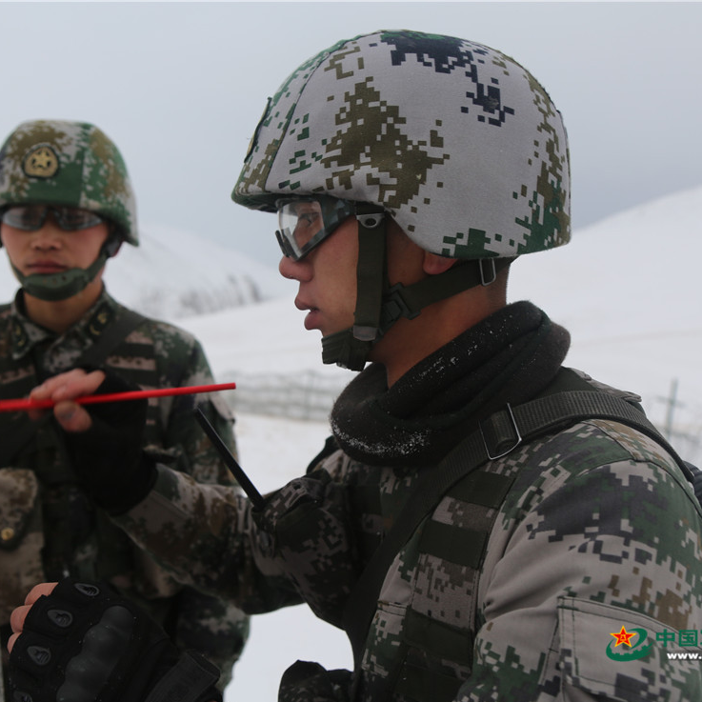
camera depth of the black webbing strap at pixel x=467, y=461 (cm): 73
camera range gap the paint brush at pixel x=88, y=397 over the digital camouflage helmet at pixel x=417, y=164 (cm): 14
the spot at pixel x=238, y=546 depth (from camera) (cm): 95
camera proximity the spot at pixel x=468, y=573 vs the spot at pixel x=340, y=240: spot at pixel x=468, y=573
distance camera to the spot at pixel x=332, y=159 (cm): 79
